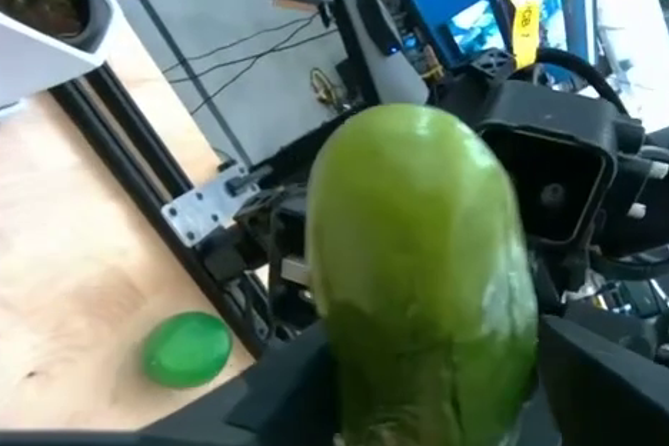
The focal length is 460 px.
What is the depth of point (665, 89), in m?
3.942
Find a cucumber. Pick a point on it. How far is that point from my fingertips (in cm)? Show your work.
Where the fingertips would meet: at (436, 341), depth ≈ 11.0 cm
Cucumber: at (416, 250), depth ≈ 7.5 cm
Forward = object depth - fingertip depth = 7.5 - 11.0 = -3.5 cm
Right of the fingertips ≈ -0.6 cm
Down from the fingertips ≈ -2.1 cm
Straight-line distance = sqrt(forward^2 + right^2 + down^2) = sqrt((-3.5)^2 + (-0.6)^2 + (-2.1)^2) = 4.1 cm
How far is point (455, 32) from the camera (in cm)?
113.8
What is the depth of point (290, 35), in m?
3.357
